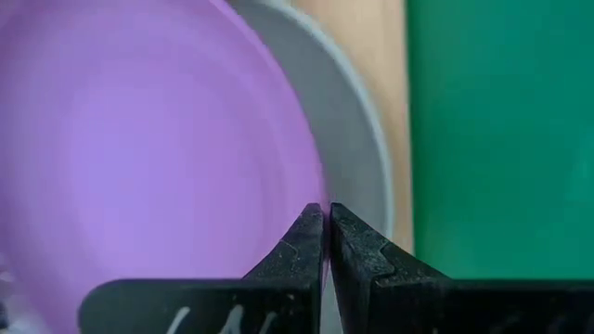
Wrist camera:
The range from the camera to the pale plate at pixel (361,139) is 13 centimeters.
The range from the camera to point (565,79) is 14 centimeters.
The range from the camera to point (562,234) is 15 centimeters.
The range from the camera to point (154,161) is 15 centimeters.
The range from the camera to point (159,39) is 13 centimeters.
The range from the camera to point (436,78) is 16 centimeters.
